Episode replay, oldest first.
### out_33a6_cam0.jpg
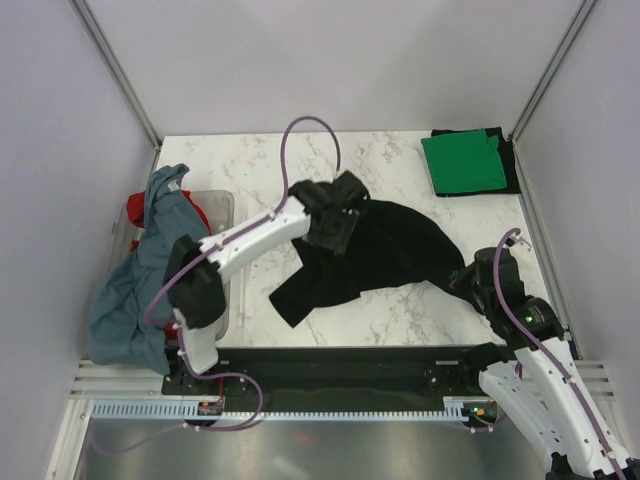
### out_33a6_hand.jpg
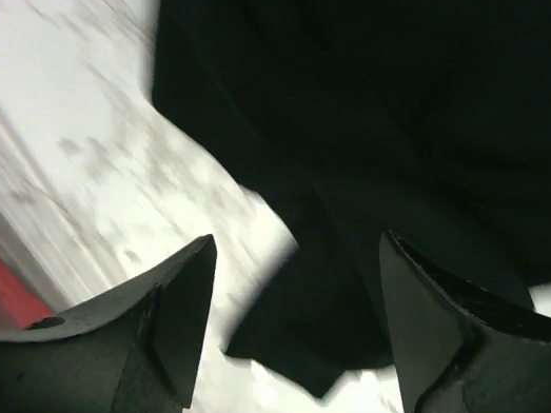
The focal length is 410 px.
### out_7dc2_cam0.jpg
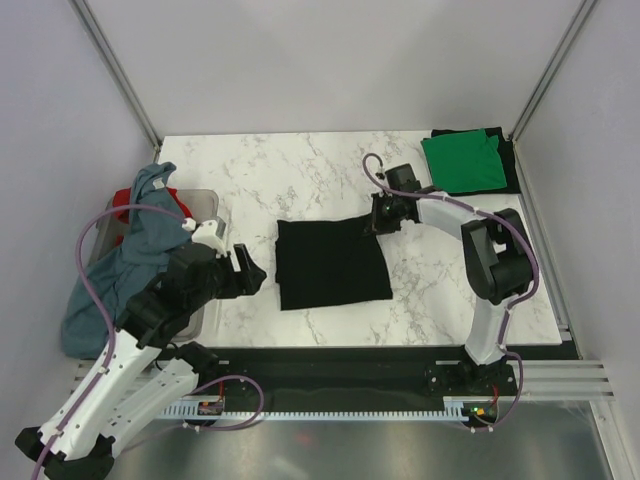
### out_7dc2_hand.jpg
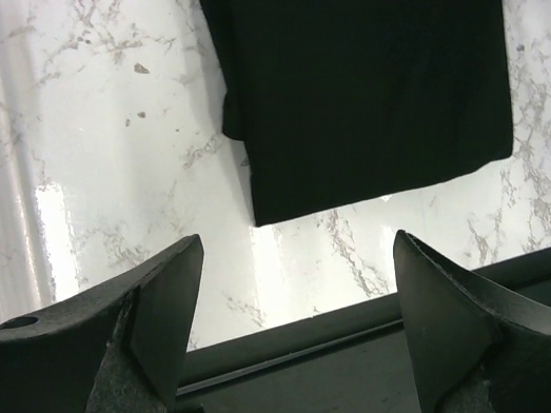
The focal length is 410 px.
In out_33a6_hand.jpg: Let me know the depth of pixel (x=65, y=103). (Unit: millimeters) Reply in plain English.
The estimated depth of pixel (x=65, y=103) from the camera is 264 mm.

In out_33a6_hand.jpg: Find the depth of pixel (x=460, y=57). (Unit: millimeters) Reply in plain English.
The camera is separated from pixel (x=460, y=57) by 205 mm.

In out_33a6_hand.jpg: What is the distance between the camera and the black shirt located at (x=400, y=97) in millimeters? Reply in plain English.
The distance between the lens and the black shirt located at (x=400, y=97) is 221 mm.

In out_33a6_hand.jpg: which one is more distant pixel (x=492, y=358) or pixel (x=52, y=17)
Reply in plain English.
Between pixel (x=52, y=17) and pixel (x=492, y=358), the one that lies farther from the camera is pixel (x=52, y=17).

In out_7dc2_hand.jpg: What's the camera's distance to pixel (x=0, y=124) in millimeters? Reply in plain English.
The distance from the camera to pixel (x=0, y=124) is 280 mm.

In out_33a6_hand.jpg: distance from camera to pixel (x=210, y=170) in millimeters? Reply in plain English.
The depth of pixel (x=210, y=170) is 269 mm.

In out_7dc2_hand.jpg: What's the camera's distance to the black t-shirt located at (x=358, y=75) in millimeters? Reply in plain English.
The estimated depth of the black t-shirt located at (x=358, y=75) from the camera is 342 mm.

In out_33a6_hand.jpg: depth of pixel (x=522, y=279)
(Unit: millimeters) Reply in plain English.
In camera coordinates, pixel (x=522, y=279) has a depth of 250 mm.

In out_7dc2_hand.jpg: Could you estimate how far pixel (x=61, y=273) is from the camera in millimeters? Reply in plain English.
The range from the camera to pixel (x=61, y=273) is 296 mm.

